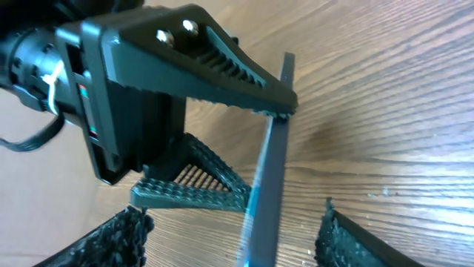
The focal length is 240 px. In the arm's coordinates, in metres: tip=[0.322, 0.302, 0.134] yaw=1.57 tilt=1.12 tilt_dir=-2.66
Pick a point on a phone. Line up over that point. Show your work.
Phone: at (270, 178)
Spot straight below the gripper: (365, 241)
Error right in the image ≈ 0.022 m, after correcting for the viewing angle (in raw pixels, the point is left of the landing spot)
Error up in the image ≈ 0.012 m
Image right, in the arm's axes = (cos(yaw), sin(yaw)) = (cos(1.57), sin(1.57)) = (0.001, 1.000)
Image up, in the arm's axes = (-sin(yaw), cos(yaw)) = (-1.000, 0.001)
Move = error right · image right + error up · image up = 0.022 · (0.001, 1.000) + 0.012 · (-1.000, 0.001) = (-0.012, 0.022) m
Goal = tip + move = (0.322, 0.302) + (-0.012, 0.022) = (0.310, 0.324) m
Length of the move = √((-0.012)² + 0.022²) = 0.025 m
Lined up already (within 0.02 m)? 0.025 ≥ 0.02, so no
